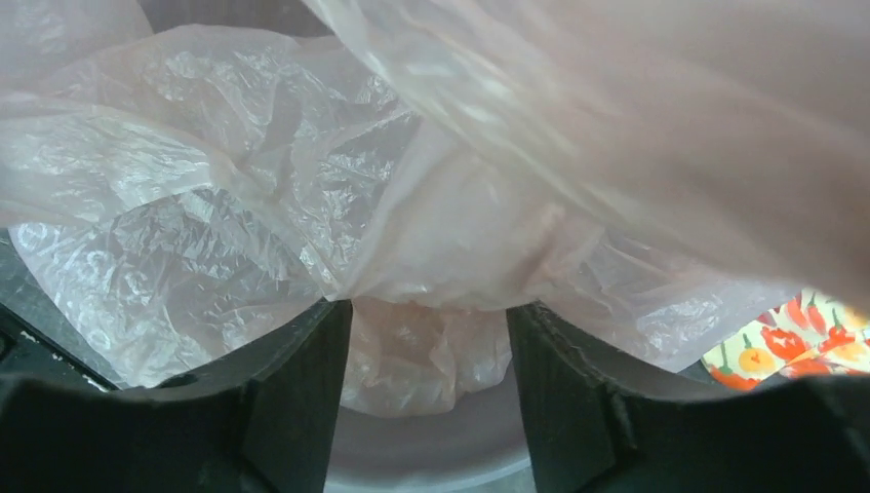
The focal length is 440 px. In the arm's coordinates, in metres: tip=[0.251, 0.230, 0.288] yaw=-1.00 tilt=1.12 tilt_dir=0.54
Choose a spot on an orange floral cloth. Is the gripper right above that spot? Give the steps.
Orange floral cloth: at (807, 338)
Going straight down, the gripper lands at: (427, 299)
Gap right in the picture ~ 0.364 m
Gap up in the picture ~ -0.005 m
Picture right, in the arm's axes = (cos(yaw), sin(yaw)) = (cos(-1.00), sin(-1.00)) = (0.540, -0.841)
Picture up, in the arm's axes = (-sin(yaw), cos(yaw)) = (0.841, 0.540)
Move = gap right * picture right + gap up * picture up = 0.364 * (0.540, -0.841) + (-0.005) * (0.841, 0.540) = (0.192, -0.309) m
Target = tip + move = (0.251, 0.230) + (0.192, -0.309) = (0.443, -0.079) m
Distance to move = sqrt(0.192**2 + (-0.309)**2) = 0.364 m
Lined up (within 0.02 m)? 0.364 >= 0.02, so no
